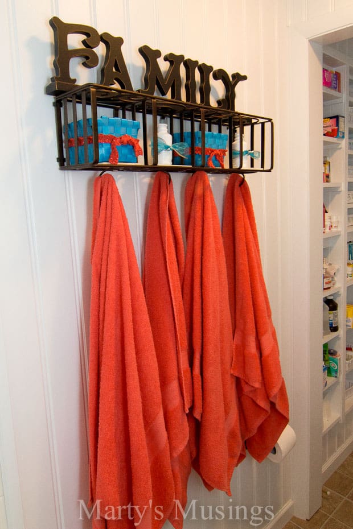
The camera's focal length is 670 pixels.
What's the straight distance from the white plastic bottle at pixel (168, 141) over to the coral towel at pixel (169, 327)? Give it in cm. Approx. 46.2cm
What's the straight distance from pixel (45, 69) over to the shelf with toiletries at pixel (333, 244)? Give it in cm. Approx. 146.0cm
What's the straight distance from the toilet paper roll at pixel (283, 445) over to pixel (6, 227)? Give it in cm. Approx. 112.9cm
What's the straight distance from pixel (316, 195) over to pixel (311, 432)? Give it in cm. Approx. 81.8cm
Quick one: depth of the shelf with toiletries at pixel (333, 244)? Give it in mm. Approx. 2583mm
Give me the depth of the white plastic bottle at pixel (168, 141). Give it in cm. Approx. 161.5cm
